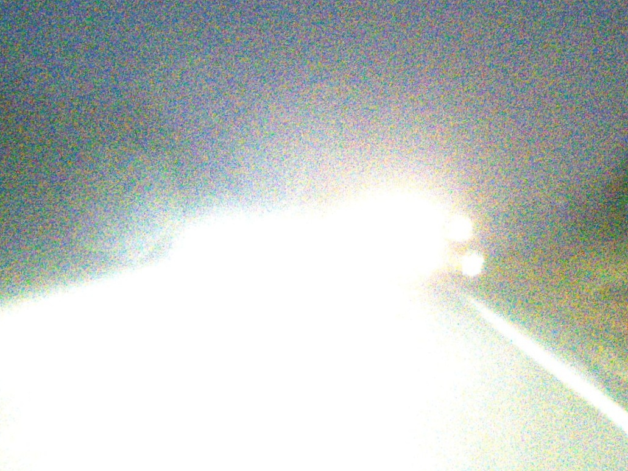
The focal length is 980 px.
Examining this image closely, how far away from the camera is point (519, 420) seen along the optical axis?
8466 millimetres

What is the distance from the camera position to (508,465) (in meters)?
6.79

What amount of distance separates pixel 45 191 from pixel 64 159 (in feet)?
18.9

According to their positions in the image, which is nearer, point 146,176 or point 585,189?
point 585,189

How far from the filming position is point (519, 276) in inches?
1600

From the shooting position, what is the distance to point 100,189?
122ft

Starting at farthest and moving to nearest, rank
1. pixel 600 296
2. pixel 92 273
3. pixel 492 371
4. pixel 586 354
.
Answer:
1. pixel 92 273
2. pixel 600 296
3. pixel 586 354
4. pixel 492 371

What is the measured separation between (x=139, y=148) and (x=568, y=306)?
2161 cm

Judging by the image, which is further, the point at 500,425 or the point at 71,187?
the point at 71,187

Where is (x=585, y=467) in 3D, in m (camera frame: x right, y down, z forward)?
(1.87, 1.53, 6.64)

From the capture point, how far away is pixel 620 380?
1045 centimetres

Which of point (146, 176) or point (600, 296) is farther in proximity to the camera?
point (146, 176)

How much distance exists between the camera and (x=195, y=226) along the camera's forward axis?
2079 inches

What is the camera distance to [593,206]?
121 feet

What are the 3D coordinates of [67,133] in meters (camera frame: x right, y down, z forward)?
(-8.98, -3.57, 37.37)

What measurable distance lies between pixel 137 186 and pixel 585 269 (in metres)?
18.4

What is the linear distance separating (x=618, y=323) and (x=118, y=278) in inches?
733

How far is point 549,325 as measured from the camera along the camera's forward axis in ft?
61.8

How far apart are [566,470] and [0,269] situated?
21.5 metres

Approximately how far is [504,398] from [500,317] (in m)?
10.5

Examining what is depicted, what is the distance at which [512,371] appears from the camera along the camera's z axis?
1154 cm

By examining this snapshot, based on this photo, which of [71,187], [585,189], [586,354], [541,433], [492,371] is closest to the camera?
[541,433]

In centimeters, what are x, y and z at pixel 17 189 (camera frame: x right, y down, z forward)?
(-874, -132, 3043)
